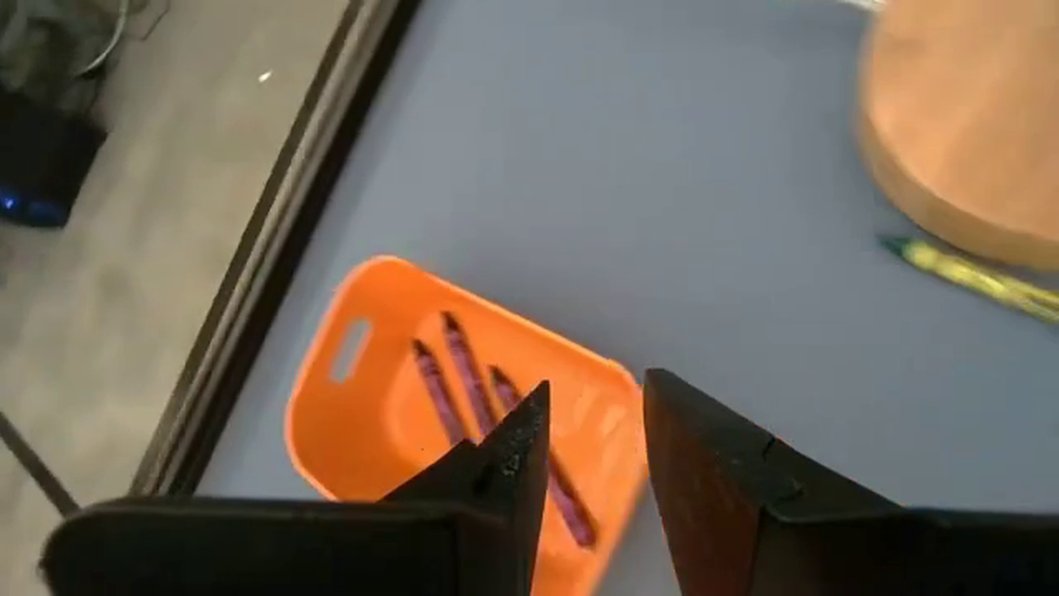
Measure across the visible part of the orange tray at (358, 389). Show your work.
Physical size ≈ 15.9 cm
Edges: (309, 352), (634, 504)
Size in pixels = √((634 - 309)² + (504 - 352)²) = 359 px
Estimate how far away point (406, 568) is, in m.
0.036
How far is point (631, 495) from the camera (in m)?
0.224
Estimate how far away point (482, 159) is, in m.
0.303
